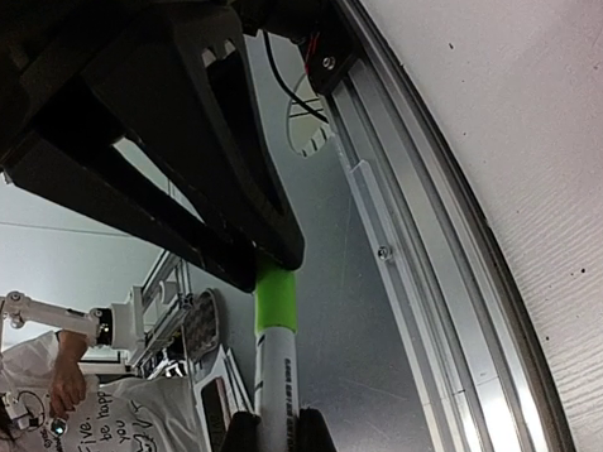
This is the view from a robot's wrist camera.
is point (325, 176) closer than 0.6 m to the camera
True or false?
True
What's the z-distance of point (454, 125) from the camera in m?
0.307
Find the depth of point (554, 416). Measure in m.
0.216
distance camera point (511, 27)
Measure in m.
0.262
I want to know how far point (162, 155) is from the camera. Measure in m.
0.090
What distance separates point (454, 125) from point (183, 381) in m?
0.834
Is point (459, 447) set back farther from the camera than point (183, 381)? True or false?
False
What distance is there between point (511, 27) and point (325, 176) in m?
0.224
